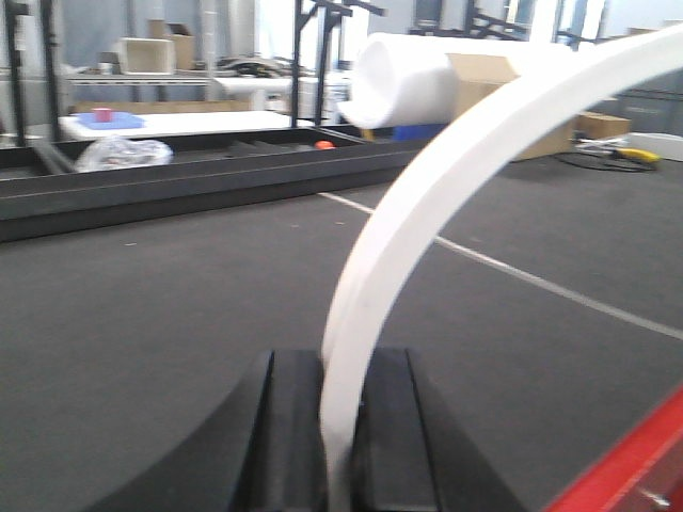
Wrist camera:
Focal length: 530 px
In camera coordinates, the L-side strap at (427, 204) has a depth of 0.092 m.
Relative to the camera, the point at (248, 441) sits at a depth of 0.083 m.
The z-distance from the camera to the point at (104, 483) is 0.439 m.
